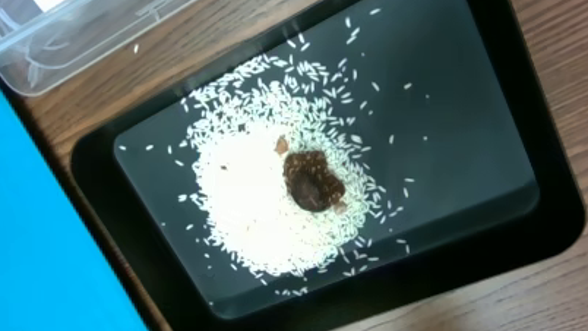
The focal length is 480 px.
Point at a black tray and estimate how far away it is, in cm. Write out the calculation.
Pixel: (492, 218)
Edges: (145, 286), (535, 74)
Apparent span = sqrt((535 - 145)^2 + (286 - 74)^2) = 444 px
True span ≈ 28.5 cm
Distance from the camera = focal length * true span / apparent span = 480 * 28.5 / 444 = 30.8 cm
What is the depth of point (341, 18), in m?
0.281
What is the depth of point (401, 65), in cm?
28.4
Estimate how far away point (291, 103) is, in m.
0.304
